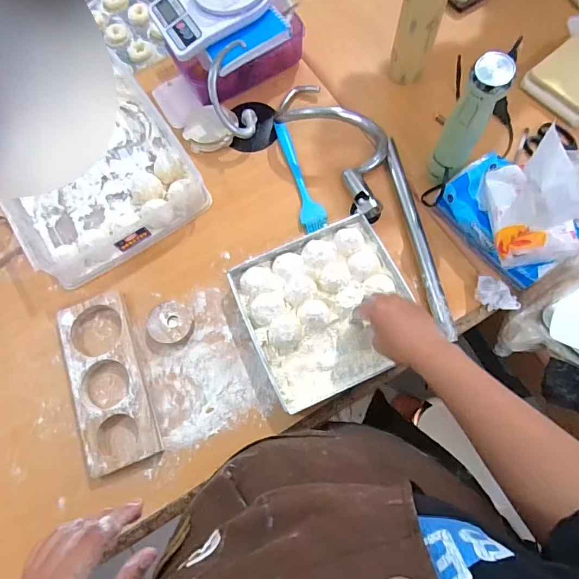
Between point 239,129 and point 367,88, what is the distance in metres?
0.25

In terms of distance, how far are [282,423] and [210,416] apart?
10.3 centimetres

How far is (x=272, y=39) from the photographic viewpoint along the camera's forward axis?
2.038 ft

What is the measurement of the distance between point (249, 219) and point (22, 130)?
3.387 ft

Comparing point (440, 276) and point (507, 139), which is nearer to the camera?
point (440, 276)

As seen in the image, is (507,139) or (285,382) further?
(507,139)

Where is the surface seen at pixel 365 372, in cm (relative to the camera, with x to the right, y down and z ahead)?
(10.7, 11.7, 56.9)

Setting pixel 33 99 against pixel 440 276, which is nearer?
pixel 440 276

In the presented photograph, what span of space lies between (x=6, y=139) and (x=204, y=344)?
1.07 m

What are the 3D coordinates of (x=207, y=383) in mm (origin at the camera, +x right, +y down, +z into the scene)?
(-118, 135, 582)

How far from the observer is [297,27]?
68.7cm

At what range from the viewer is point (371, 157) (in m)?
0.66

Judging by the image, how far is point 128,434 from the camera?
56.4 centimetres

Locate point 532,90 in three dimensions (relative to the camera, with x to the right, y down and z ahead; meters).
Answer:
(0.415, -0.341, 0.690)

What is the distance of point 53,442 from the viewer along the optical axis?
56.7 cm

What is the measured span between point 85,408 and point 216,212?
353 millimetres

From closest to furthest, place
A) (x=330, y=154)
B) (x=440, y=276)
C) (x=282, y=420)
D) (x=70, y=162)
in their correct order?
1. (x=282, y=420)
2. (x=440, y=276)
3. (x=330, y=154)
4. (x=70, y=162)

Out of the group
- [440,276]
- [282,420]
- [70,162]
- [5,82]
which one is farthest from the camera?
[70,162]

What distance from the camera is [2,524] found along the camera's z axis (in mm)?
538

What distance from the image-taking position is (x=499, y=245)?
1.752ft

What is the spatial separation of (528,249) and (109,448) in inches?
24.17

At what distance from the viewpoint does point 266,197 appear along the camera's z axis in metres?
0.68

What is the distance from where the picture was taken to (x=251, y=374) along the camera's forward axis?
583 mm
